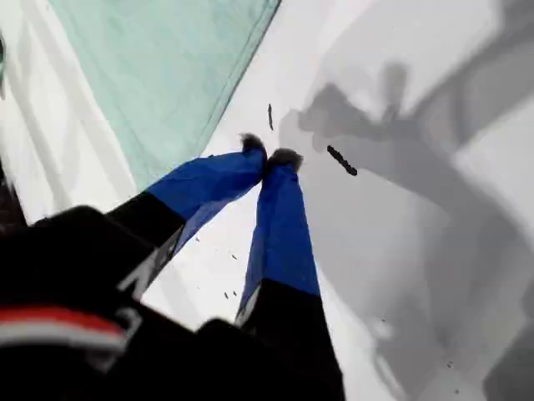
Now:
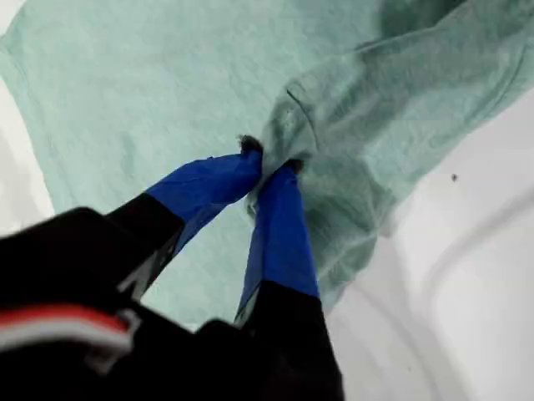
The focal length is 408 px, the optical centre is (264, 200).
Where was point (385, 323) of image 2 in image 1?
[379, 29]
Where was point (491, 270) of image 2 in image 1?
out of view
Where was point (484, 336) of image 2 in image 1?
out of view
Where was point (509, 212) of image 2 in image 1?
out of view
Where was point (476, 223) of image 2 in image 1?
out of view
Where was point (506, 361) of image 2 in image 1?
out of view
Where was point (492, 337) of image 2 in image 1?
out of view
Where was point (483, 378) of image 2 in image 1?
out of view
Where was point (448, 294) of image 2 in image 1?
out of view
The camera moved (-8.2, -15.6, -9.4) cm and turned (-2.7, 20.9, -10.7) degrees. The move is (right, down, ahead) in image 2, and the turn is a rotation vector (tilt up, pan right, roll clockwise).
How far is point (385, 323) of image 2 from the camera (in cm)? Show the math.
Same point in image 1: (379, 29)
Lens distortion: small
Without the rotation = (379, 29) rotated by (2.7, -20.9, 10.7) degrees = (259, 25)
Parallax in y = 25 - 323 = -298 px
Pixels from centre = 25 - 200 = -175 px
Depth = (focal length × move down - pixels from centre × move ahead) / parallax = (408 × (-15.6) - (-175) × (-9.4)) / (-298) = (-6364.8 - 1645) / (-298) = -8009.8 / (-298) = 26.9 cm
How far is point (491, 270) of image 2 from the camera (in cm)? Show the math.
Same point in image 1: out of view, so can't triangulate
Depth ≈ 23.4 cm
